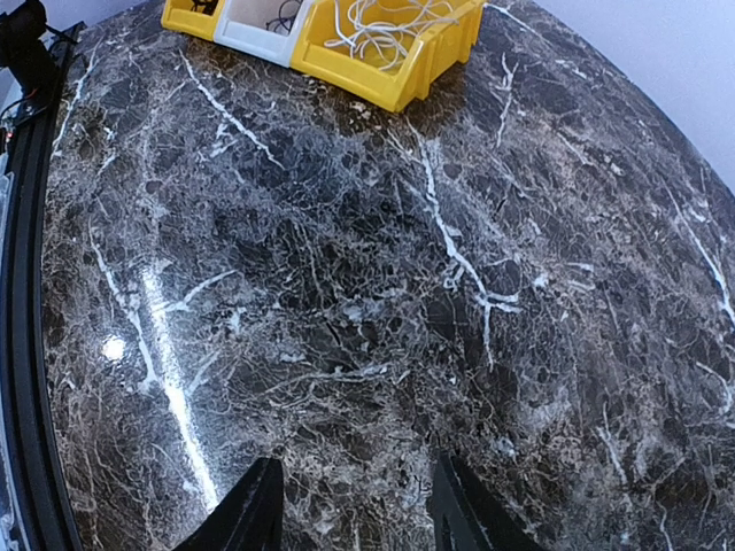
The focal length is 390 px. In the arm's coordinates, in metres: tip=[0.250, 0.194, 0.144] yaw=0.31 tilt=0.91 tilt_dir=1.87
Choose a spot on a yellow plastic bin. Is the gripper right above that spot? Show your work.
Yellow plastic bin: at (442, 45)
Spot straight below the gripper: (356, 466)
Gap right in the image ≈ 0.079 m
Gap up in the image ≈ 0.329 m
Image right, in the arm's axes = (cos(yaw), sin(yaw)) = (cos(0.31), sin(0.31)) = (0.952, 0.305)
Image up, in the arm's axes = (-sin(yaw), cos(yaw)) = (-0.305, 0.952)
Move = gap right * image right + gap up * image up = 0.079 * (0.952, 0.305) + 0.329 * (-0.305, 0.952) = (-0.025, 0.337) m
Goal = tip + move = (0.250, 0.194) + (-0.025, 0.337) = (0.225, 0.531) m
Distance to move = sqrt((-0.025)^2 + 0.337^2) = 0.338 m
Lined up (within 0.02 m)? 0.338 >= 0.02, so no
